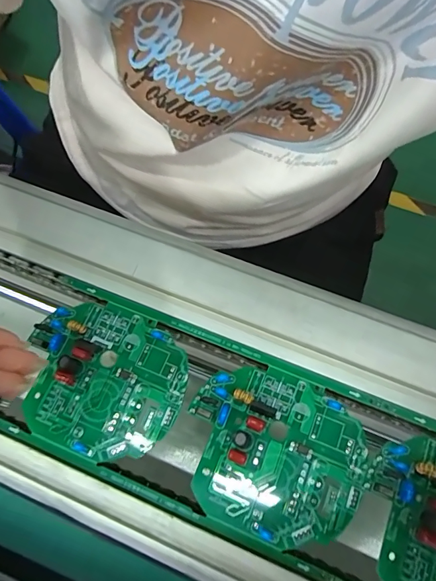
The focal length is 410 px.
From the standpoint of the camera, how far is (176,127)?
246mm

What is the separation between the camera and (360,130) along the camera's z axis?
21.7 cm

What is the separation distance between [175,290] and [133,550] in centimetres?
13.7

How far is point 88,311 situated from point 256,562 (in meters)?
0.164

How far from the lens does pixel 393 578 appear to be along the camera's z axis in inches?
7.72

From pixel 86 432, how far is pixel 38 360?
6.9cm

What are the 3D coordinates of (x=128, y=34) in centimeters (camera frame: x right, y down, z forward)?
(-5.1, -14.7, 23.2)

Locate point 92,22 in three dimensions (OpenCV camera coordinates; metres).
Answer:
(-0.071, -0.151, 0.229)

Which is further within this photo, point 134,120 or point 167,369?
point 134,120

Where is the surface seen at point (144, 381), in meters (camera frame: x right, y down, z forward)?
(-0.043, 0.053, 0.234)

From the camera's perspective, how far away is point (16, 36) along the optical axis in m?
1.201

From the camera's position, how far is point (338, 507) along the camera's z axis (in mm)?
208

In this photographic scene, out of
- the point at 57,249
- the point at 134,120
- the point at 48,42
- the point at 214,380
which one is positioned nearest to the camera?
the point at 214,380

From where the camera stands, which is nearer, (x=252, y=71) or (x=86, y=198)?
(x=252, y=71)

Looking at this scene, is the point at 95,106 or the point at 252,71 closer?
the point at 252,71

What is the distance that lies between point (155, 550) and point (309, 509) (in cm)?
8.0

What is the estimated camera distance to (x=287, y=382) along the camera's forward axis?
0.761 ft

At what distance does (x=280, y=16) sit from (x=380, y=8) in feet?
0.133

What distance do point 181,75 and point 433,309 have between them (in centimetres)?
102.5

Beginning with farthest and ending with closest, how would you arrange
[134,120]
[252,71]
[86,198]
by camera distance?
[86,198]
[134,120]
[252,71]

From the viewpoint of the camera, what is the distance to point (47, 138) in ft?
1.636

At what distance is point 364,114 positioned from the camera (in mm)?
216

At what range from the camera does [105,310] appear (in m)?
0.250
